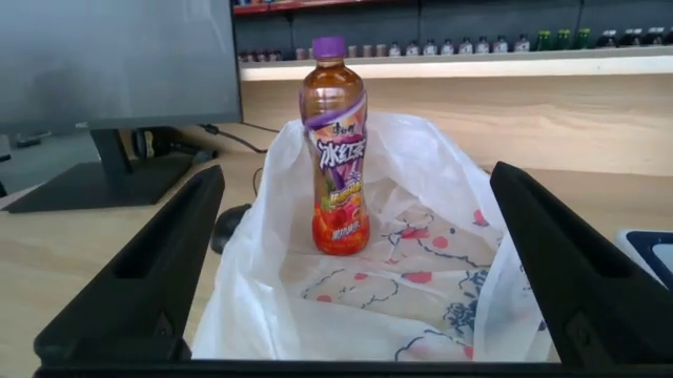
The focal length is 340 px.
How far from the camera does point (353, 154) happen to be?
12.78 inches

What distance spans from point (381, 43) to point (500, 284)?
1758 mm

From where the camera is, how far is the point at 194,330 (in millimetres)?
295

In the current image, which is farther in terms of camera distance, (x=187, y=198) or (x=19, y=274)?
(x=19, y=274)

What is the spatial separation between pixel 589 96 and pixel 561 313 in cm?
52.7

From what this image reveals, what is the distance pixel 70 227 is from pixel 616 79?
77.4 centimetres

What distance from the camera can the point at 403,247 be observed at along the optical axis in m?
0.37

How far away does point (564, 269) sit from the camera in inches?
3.28

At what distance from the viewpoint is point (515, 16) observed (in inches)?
64.43

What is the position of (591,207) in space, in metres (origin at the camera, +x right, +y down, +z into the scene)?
(0.324, 0.025, 0.440)

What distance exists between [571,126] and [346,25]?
155.1 cm

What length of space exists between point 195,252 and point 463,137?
0.54 metres

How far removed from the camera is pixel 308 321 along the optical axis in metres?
0.28

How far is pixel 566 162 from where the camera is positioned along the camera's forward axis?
53.5cm

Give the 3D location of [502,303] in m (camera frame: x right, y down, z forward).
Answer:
(0.132, 0.093, 0.277)

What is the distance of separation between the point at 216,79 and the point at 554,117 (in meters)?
0.50

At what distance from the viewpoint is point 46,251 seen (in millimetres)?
428

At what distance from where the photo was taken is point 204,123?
53.0cm

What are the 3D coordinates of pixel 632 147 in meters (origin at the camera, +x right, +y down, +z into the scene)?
(0.428, -0.058, 0.501)

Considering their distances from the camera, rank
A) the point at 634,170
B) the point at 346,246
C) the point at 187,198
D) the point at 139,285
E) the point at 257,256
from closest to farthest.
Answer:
the point at 139,285, the point at 187,198, the point at 257,256, the point at 346,246, the point at 634,170

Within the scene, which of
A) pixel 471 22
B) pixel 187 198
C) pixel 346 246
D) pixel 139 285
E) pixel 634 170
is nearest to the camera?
pixel 139 285

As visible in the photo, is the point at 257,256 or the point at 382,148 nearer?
the point at 257,256

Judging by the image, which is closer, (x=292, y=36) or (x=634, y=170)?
(x=634, y=170)
